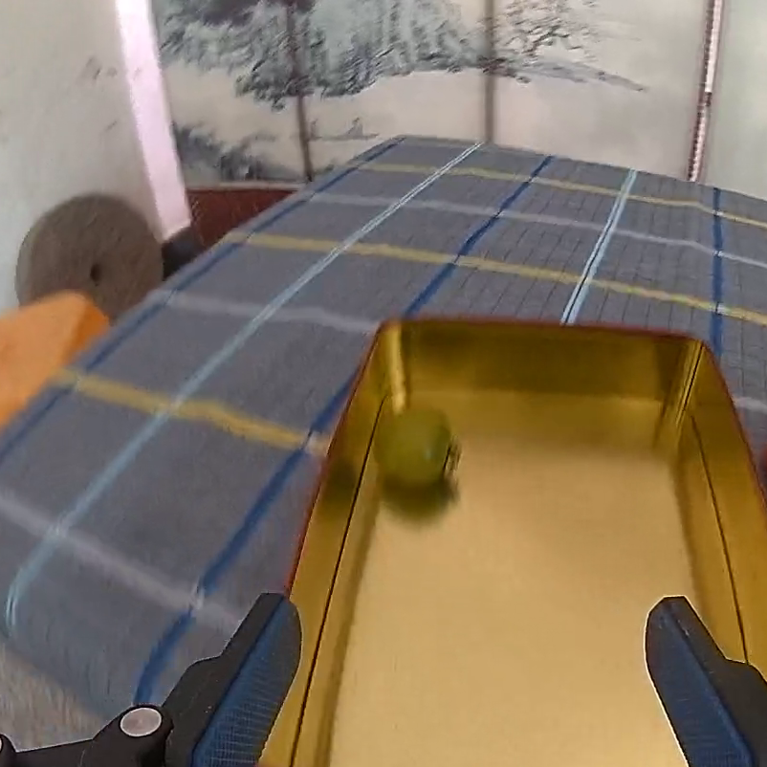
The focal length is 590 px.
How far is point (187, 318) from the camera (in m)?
0.40
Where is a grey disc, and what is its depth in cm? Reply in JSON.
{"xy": [93, 246], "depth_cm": 128.7}
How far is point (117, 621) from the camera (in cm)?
22.5
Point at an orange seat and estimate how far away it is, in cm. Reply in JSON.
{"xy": [13, 354], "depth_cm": 66.6}
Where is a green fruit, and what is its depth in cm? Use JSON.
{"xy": [417, 449], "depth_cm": 26.7}
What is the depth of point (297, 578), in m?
0.20
